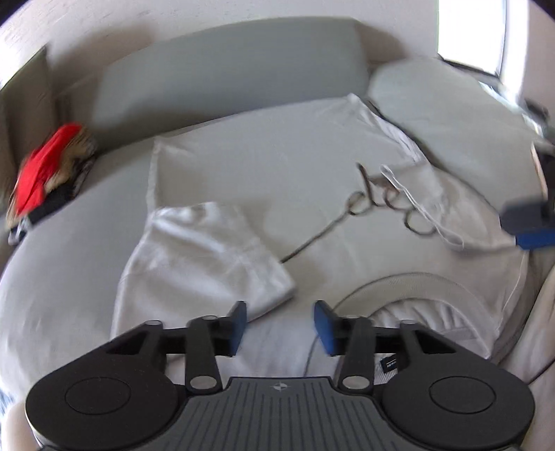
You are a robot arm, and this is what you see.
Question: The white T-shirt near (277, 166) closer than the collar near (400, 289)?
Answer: Nope

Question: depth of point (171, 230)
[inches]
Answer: 11.5 in

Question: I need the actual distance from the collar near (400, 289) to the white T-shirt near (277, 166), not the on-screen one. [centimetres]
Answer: 28.8 cm

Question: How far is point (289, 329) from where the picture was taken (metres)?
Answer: 0.205 m

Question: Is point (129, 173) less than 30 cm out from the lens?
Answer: Nope

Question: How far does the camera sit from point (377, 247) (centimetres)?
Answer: 28.4 cm

